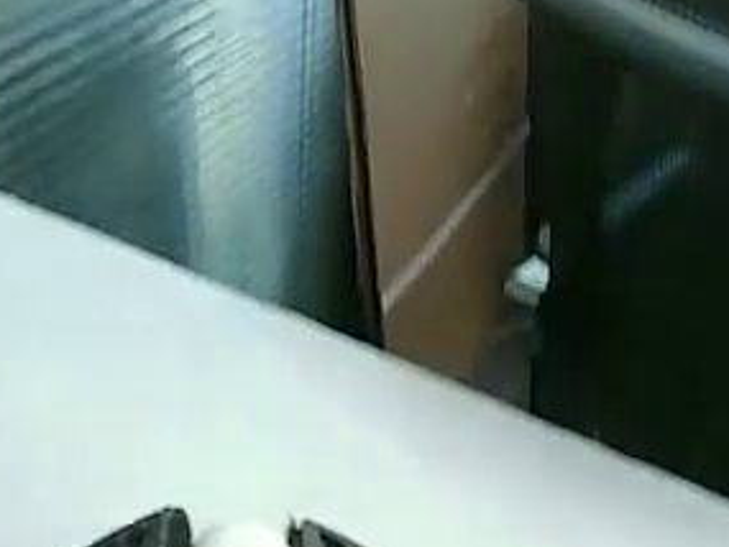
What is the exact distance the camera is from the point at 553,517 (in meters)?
0.540

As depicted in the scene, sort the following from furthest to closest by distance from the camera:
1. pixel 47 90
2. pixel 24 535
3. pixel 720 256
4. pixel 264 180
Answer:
pixel 264 180 > pixel 47 90 > pixel 720 256 > pixel 24 535

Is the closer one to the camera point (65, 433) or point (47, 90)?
point (65, 433)

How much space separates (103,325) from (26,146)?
0.396 metres

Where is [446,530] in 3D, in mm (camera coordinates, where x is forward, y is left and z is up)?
(531, -38, -119)

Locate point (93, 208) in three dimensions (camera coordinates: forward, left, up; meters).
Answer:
(1.075, 0.255, 0.062)

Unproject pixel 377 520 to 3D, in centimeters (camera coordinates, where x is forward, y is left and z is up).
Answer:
(53.5, -0.6, -11.6)

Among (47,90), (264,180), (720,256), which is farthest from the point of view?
(264,180)

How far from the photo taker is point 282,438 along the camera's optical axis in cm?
57.4

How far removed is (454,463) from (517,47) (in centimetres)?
101.5

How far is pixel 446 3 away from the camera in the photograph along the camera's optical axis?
4.268ft

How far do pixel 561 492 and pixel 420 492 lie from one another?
67mm

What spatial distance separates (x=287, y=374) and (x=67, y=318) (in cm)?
13.4

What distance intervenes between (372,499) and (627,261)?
0.829ft

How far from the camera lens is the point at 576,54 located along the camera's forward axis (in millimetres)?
589

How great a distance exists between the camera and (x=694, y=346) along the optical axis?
707 mm

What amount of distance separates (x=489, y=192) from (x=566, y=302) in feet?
2.487

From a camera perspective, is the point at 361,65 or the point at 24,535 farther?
the point at 361,65

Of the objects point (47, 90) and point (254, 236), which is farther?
point (254, 236)

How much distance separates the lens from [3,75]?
938 mm

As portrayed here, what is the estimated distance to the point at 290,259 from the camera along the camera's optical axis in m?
1.408

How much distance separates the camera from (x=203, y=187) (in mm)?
1211

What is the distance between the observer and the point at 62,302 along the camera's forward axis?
0.653m
